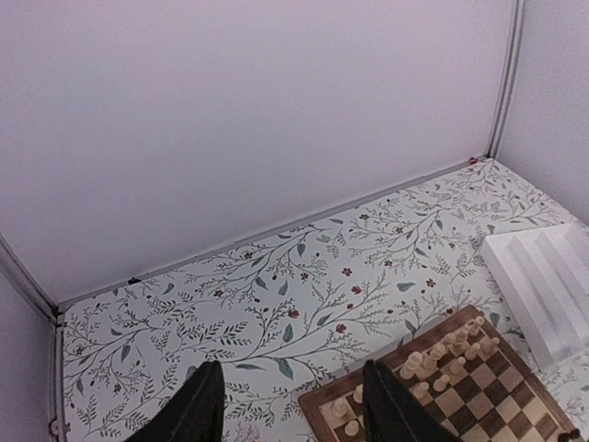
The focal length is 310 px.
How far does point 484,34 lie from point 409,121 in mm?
308

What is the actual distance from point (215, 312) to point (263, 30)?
426mm

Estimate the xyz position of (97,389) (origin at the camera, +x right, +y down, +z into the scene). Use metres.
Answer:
(-0.286, 0.253, 0.351)

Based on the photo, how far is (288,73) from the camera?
1.477 feet

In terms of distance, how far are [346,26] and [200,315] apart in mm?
515

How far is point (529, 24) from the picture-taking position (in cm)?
53.8

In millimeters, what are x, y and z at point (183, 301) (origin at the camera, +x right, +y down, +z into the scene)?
(-177, 137, 478)

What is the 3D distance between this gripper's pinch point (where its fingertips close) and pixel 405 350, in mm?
334

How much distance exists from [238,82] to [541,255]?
2.074 feet

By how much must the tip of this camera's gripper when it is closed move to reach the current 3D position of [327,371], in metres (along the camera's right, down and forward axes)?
(0.046, 0.152, 0.285)

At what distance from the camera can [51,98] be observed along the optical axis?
0.314m

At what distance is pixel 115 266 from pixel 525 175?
1.040 m

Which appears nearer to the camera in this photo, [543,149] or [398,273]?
[398,273]

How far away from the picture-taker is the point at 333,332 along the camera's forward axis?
42.3 centimetres

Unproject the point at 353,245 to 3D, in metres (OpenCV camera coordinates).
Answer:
(0.111, 0.051, 0.554)

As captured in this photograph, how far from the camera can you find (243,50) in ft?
1.312

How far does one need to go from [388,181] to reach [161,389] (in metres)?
0.608

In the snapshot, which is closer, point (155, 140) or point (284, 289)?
point (155, 140)

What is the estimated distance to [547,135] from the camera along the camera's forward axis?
623mm

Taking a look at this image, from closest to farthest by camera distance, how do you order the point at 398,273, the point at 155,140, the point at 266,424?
the point at 266,424, the point at 155,140, the point at 398,273

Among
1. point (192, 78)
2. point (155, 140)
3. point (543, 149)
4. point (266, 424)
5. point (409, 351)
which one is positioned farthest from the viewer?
point (543, 149)

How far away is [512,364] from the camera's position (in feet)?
1.053

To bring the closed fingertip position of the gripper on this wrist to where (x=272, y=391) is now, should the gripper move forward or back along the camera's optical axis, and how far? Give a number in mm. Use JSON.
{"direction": "forward", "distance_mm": 267}

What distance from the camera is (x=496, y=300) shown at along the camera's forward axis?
1.408 ft

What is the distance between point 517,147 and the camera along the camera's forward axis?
0.726m

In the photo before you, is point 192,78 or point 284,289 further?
point 284,289

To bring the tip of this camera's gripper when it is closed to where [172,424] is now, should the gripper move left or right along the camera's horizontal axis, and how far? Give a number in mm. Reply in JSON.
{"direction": "left", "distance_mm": 27}
